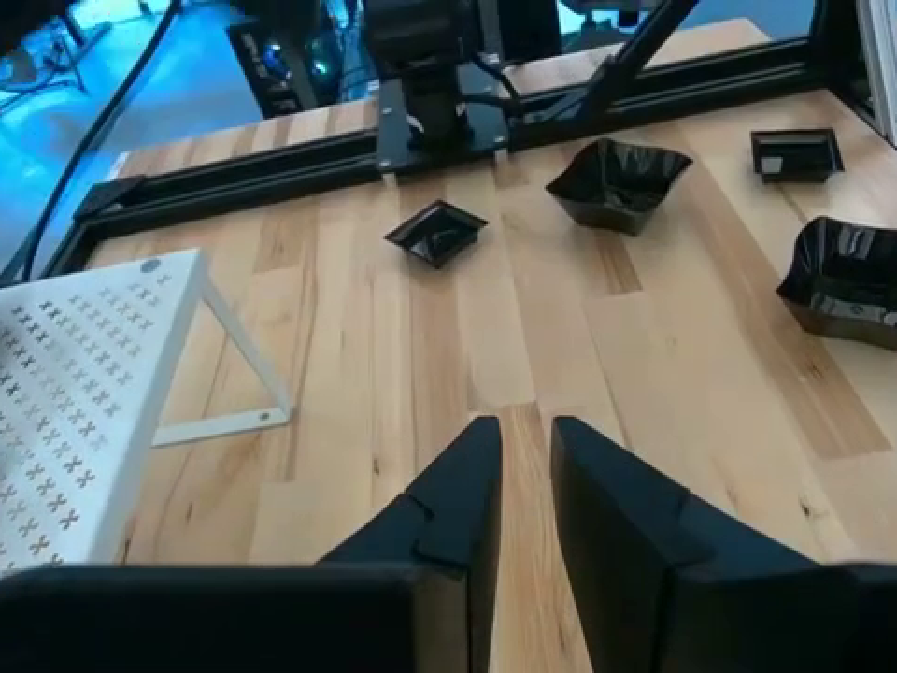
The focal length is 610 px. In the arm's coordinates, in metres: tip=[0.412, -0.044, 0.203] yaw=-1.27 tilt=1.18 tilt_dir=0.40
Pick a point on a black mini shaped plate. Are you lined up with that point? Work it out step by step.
Black mini shaped plate: at (869, 286)
Spot straight below the gripper: below the picture
Gap right in the picture ≈ 0.202 m
Gap up in the picture ≈ 0.241 m
Picture right, in the arm's axes = (cos(yaw), sin(yaw)) = (cos(-1.27), sin(-1.27)) = (0.296, -0.955)
Picture up, in the arm's axes = (-sin(yaw), cos(yaw)) = (0.955, 0.296)
Move = gap right × picture right + gap up × picture up = 0.202 × (0.296, -0.955) + 0.241 × (0.955, 0.296) = (0.290, -0.122) m
Target = tip + move = (0.412, -0.044) + (0.290, -0.122) = (0.702, -0.166) m
Distance to move = √(0.290² + (-0.122)²) = 0.315 m
Lined up (within 0.02 m)? 0.315 ≥ 0.02, so no
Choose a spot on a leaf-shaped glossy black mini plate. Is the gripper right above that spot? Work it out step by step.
Leaf-shaped glossy black mini plate: at (615, 180)
Spot straight below the gripper: below the picture
Gap right in the picture ≈ 0.065 m
Gap up in the picture ≈ 0.383 m
Picture right, in the arm's axes = (cos(yaw), sin(yaw)) = (cos(-1.27), sin(-1.27)) = (0.296, -0.955)
Picture up, in the arm's axes = (-sin(yaw), cos(yaw)) = (0.955, 0.296)
Move = gap right × picture right + gap up × picture up = 0.065 × (0.296, -0.955) + 0.383 × (0.955, 0.296) = (0.385, 0.051) m
Target = tip + move = (0.412, -0.044) + (0.385, 0.051) = (0.797, 0.007) m
Distance to move = √(0.385² + 0.051²) = 0.388 m
Lined up (within 0.02 m)? 0.388 ≥ 0.02, so no
